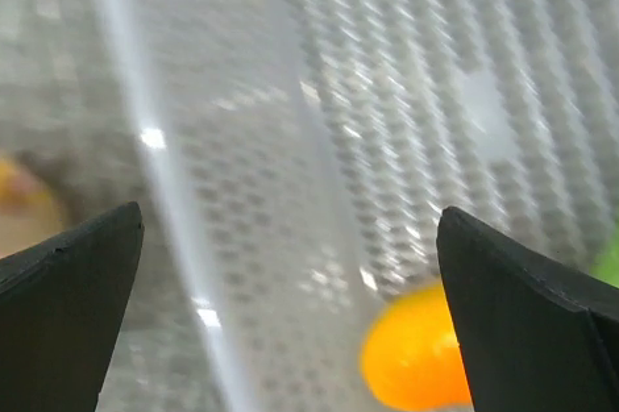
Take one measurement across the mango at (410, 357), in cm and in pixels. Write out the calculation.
Actual span ~ 5.6 cm
Edge pixels: (397, 300), (422, 411)
Apparent span = sqrt((422 - 397)**2 + (411 - 300)**2) = 114 px
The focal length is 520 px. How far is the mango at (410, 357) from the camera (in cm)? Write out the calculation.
Depth = focal length * actual span / apparent span = 520 * 5.6 / 114 = 25.5 cm
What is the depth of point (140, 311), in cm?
39.3
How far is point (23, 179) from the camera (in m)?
0.383
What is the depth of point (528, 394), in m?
0.088
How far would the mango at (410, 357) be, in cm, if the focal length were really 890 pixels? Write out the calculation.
Depth = focal length * actual span / apparent span = 890 * 5.6 / 114 = 43.7 cm
